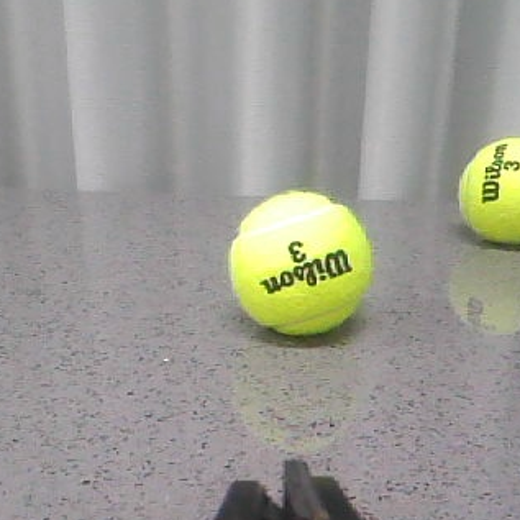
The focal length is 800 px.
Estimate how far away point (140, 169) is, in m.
0.67
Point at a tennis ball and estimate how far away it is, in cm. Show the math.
Pixel: (301, 263)
Edge pixels: (228, 263), (373, 263)
Size in the image = 373 - 228 = 145 px
Physical size: about 6.8 cm
Depth = focal length * physical size / size in the image = 800 * 6.8 / 145 = 37.5 cm
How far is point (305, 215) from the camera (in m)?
0.36
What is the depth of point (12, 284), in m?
0.46
